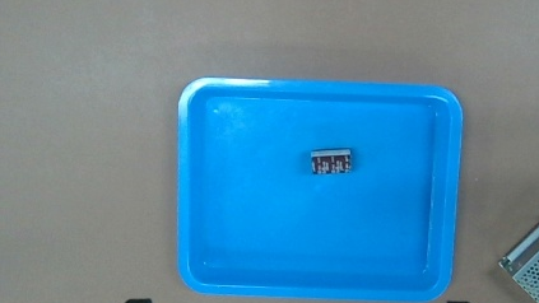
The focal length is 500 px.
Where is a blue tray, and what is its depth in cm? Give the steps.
Location: (270, 227)
Edge pixels: (178, 185), (456, 194)
Apparent size = √((456 - 178)² + (194 - 185)²) = 278 px
True size ≈ 33.5 cm
Distance = focal length × true size / apparent size = 500 × 33.5 / 278 = 60.3 cm
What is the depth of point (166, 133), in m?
0.607
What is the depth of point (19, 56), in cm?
59.4
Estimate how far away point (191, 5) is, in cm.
59.1
